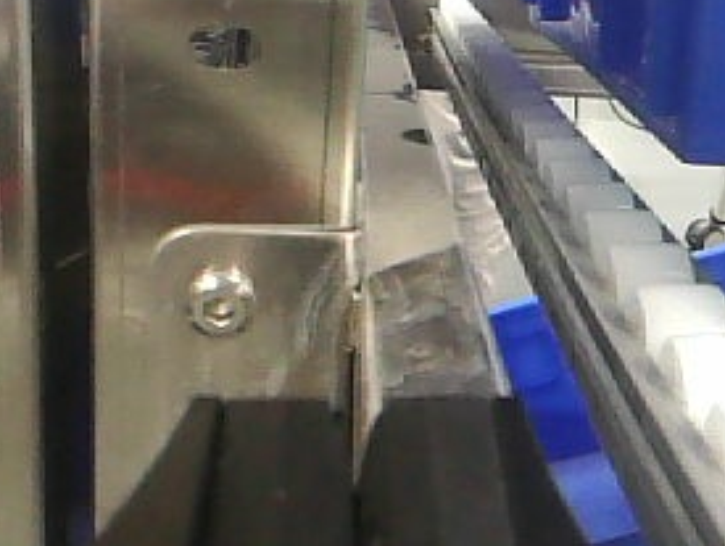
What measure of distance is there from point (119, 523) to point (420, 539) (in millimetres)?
22

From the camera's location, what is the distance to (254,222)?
24.9 centimetres

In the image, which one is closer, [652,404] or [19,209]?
[19,209]

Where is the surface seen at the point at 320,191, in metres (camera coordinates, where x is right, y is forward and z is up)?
(-0.008, 0.247, 0.016)

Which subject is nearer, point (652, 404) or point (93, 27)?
point (93, 27)

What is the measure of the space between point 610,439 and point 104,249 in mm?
156

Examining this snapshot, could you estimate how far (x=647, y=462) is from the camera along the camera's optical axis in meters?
0.320

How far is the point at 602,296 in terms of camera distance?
411mm

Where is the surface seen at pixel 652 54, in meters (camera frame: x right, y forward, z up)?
(0.117, 0.519, 0.088)

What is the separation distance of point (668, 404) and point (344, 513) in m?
0.240

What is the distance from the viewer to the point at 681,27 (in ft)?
1.577

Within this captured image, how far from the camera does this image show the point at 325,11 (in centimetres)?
23.1

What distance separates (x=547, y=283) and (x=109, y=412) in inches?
9.58

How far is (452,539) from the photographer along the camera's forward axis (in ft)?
0.302

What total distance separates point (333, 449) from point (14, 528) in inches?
7.33

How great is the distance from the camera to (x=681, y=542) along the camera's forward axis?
29.4 centimetres

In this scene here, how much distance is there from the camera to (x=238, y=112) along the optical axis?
9.43 inches

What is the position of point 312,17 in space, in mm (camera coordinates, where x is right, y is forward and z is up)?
(-9, 232, 46)

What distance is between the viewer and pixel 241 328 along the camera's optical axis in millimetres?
257

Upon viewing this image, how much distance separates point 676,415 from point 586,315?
93 mm
